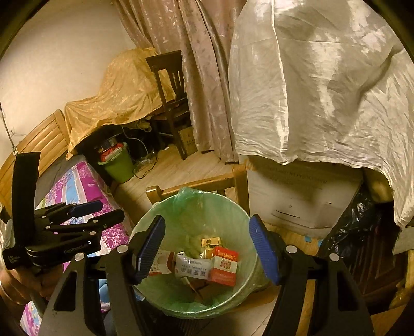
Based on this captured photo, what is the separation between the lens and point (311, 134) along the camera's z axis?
31.8 centimetres

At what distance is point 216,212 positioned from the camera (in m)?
0.360

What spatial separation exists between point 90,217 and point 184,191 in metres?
0.343

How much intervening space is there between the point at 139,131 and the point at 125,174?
17.96 inches

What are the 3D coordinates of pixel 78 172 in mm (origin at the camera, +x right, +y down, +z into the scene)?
(-796, -21, 749)

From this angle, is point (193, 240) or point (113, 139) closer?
point (193, 240)

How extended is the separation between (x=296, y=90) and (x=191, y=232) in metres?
0.422

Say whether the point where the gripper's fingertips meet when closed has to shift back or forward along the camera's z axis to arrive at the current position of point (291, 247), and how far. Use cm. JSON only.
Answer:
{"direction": "back", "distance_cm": 5.3}

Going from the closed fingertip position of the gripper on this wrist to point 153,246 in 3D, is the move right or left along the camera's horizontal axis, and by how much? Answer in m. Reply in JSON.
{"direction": "left", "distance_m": 0.036}

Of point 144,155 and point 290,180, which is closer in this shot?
point 290,180

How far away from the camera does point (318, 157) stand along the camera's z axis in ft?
1.090

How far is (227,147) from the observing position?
4.084ft

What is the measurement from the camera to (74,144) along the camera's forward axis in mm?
1023

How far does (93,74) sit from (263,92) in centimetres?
222.4

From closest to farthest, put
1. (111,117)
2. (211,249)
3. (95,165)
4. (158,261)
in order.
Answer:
(158,261) < (211,249) < (111,117) < (95,165)

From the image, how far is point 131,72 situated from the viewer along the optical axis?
123.6 cm

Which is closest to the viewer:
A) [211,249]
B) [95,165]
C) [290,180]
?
[211,249]

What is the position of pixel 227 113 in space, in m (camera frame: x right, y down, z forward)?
(0.152, -0.459, 1.091)

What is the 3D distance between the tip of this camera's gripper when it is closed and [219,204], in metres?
0.212

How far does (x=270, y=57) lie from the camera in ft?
0.812

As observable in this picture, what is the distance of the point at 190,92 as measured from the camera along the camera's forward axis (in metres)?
1.156

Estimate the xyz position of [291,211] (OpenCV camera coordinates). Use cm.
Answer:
(39.5, 16.7, 65.0)

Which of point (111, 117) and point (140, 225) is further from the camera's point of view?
point (111, 117)

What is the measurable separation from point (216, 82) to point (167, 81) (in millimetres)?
466

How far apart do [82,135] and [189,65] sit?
1091 millimetres

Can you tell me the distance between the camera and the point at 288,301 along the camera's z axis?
44 millimetres

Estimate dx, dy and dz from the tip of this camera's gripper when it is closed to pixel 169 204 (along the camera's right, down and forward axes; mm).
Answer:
(-86, 27, 221)
